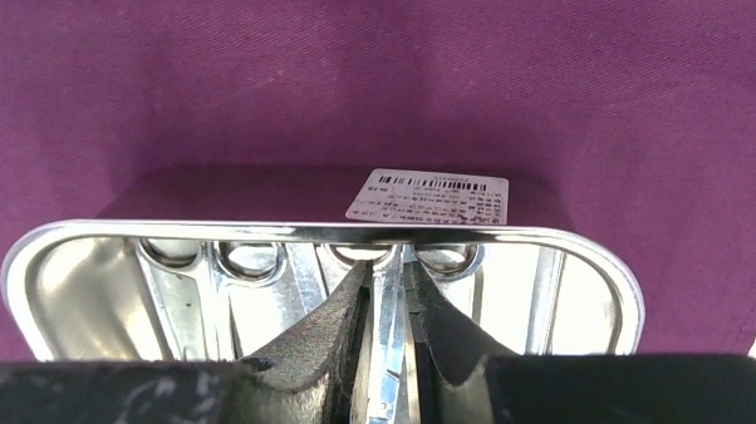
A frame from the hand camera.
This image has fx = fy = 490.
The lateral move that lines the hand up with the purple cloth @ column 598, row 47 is 6 centimeters right.
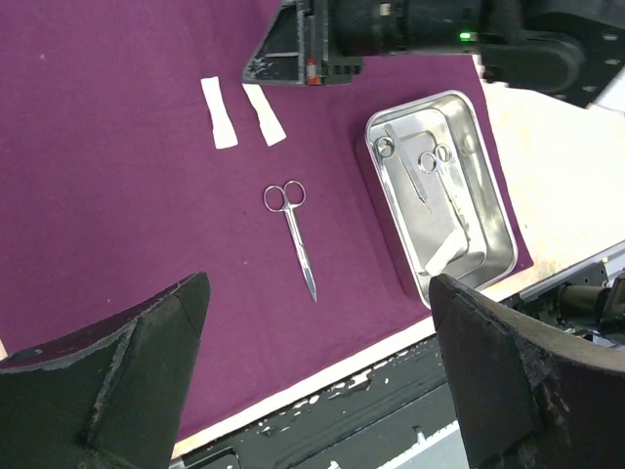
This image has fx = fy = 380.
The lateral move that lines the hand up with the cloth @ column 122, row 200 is 19 centimeters left.
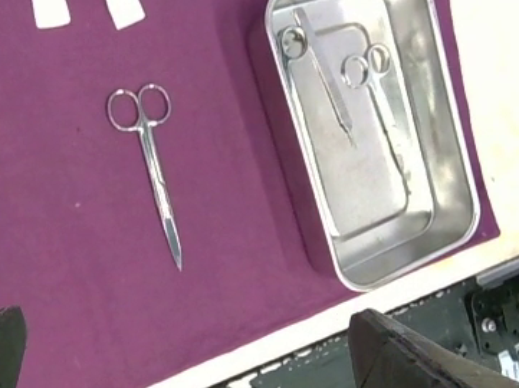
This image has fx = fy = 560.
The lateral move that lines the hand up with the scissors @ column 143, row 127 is 3 centimeters left.
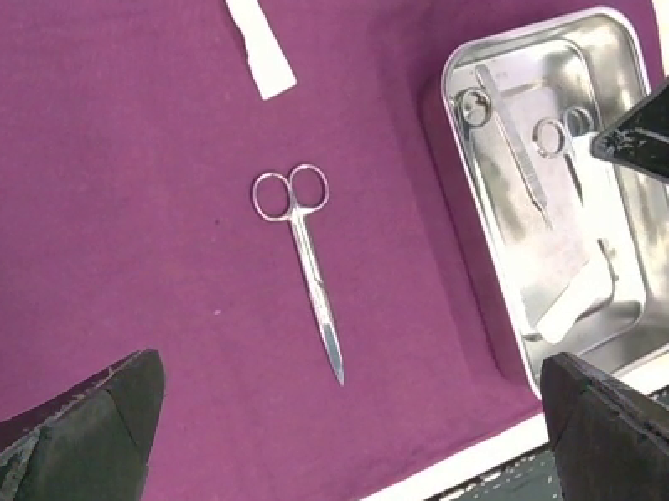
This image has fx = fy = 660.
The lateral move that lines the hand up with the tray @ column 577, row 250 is 16 centimeters right.
